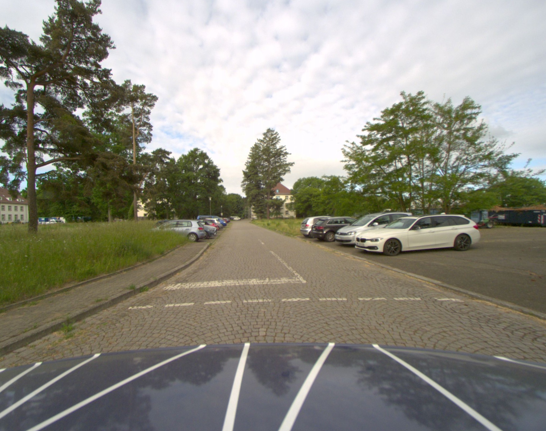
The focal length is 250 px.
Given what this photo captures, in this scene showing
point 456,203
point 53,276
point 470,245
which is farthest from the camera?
point 456,203

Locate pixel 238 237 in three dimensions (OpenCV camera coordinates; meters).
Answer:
(-3.01, 1.80, 20.29)

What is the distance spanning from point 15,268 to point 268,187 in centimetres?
7500

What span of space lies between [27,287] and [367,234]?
1069cm

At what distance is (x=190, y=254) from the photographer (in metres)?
10.8

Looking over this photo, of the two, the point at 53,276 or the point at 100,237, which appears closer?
the point at 53,276

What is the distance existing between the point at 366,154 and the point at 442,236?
11960 mm

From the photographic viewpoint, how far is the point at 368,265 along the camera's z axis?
908cm

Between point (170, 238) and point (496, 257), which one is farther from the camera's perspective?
point (170, 238)

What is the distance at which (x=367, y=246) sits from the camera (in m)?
9.95

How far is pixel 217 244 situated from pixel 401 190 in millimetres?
12745

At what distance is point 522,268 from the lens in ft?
25.5

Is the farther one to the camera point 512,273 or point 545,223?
point 545,223

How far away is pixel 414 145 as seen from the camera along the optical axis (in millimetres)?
17036

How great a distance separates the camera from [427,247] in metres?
9.86

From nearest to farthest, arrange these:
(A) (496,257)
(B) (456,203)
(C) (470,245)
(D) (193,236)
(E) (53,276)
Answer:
(E) (53,276)
(A) (496,257)
(C) (470,245)
(D) (193,236)
(B) (456,203)

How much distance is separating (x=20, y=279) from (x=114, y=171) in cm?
1353

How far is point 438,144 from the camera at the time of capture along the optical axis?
791 inches

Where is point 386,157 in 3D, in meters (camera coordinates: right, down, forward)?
(8.81, -4.62, 21.04)

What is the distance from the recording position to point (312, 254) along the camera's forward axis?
11.2 m

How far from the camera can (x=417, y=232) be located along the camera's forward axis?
9.70 metres

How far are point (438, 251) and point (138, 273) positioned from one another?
10621 millimetres

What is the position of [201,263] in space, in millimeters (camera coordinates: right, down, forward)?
(-2796, 1843, 9317)
